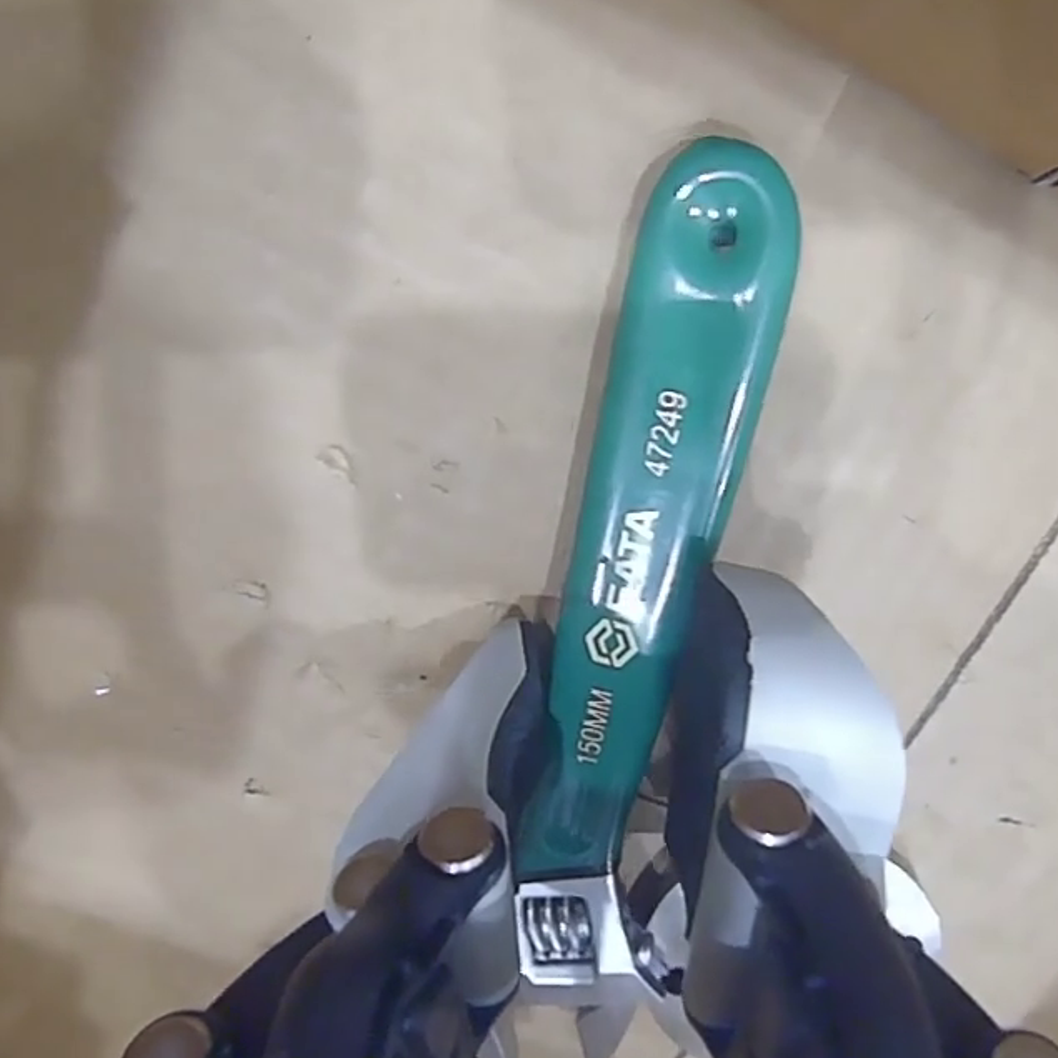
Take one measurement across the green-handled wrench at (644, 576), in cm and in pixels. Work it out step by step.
Actual size ≈ 12.3 cm
Edges: (554, 987), (741, 141)
Apparent size = √((741 - 554)² + (987 - 141)²) = 866 px
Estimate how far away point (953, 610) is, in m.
0.13
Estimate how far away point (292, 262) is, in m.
0.10
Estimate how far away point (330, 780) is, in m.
0.13
